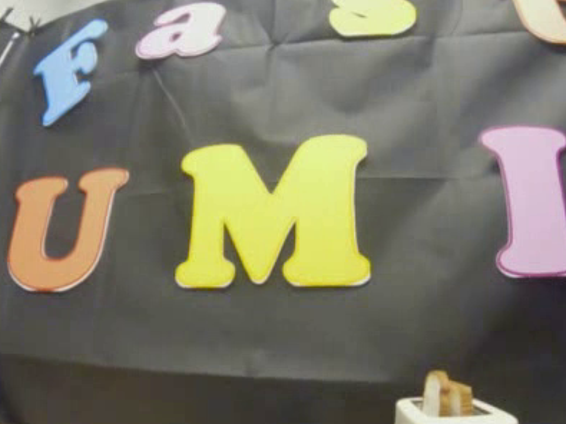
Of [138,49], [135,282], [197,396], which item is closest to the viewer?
[197,396]

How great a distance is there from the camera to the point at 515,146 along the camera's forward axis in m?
0.738

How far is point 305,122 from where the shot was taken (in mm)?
914

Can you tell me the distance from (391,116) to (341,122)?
0.324 ft

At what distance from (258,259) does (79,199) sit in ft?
1.551

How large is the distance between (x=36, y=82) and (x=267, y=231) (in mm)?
1016

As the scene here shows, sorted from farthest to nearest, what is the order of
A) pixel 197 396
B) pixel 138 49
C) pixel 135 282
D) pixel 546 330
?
pixel 138 49 > pixel 135 282 > pixel 197 396 > pixel 546 330

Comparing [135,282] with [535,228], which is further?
[135,282]

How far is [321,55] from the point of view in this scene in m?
1.003

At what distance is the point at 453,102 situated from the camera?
0.839m

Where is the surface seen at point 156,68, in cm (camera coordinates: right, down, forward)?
(-32.5, -44.0, 112.0)

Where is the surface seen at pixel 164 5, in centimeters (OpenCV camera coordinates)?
(-36.7, -75.8, 127.6)

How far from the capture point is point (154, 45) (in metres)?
1.181

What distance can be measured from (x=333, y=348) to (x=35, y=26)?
171.6 centimetres

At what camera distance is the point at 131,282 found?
0.839 m

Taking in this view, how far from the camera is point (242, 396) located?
2.295 ft

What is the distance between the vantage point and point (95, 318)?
0.824m

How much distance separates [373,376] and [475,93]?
640 mm

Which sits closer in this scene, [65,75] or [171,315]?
[171,315]

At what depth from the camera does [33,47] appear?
1372 mm

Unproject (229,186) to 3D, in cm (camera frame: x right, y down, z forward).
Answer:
(-10.2, -5.7, 87.9)

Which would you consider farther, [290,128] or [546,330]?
[290,128]

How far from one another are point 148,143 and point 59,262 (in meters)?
0.354
